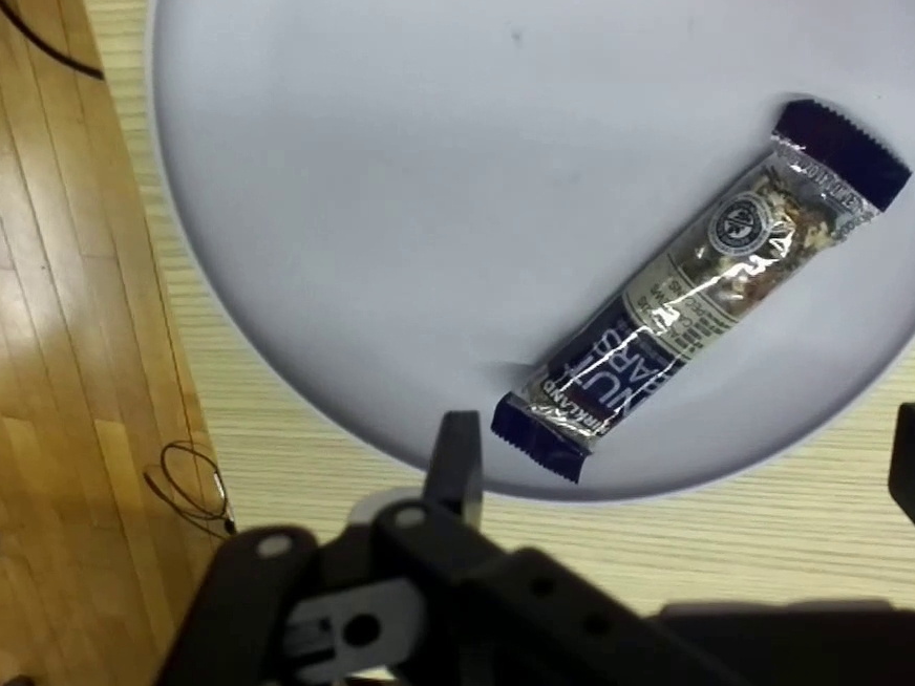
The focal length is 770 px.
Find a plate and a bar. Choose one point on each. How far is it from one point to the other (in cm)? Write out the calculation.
Plate: pixel (367, 222), depth: about 27.3 cm
Bar: pixel (672, 304), depth: about 25.2 cm
Gap across the image: about 10.9 cm
Depth gap = 27.3 - 25.2 = 2.1 cm
Straight-line distance = sqrt(gap across the image^2 + depth gap^2) = sqrt(10.9^2 + 2.1^2) = 11.1 cm
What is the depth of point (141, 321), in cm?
121.7
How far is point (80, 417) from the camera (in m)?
1.34
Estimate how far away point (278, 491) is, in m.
0.35
